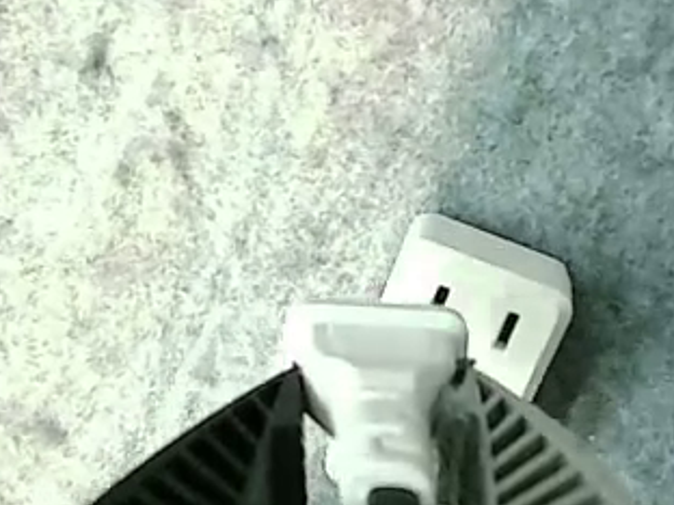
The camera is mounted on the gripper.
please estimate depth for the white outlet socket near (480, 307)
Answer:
157 mm
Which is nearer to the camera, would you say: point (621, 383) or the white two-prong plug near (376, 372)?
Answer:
The white two-prong plug near (376, 372)
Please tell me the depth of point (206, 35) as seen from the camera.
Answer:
176 mm
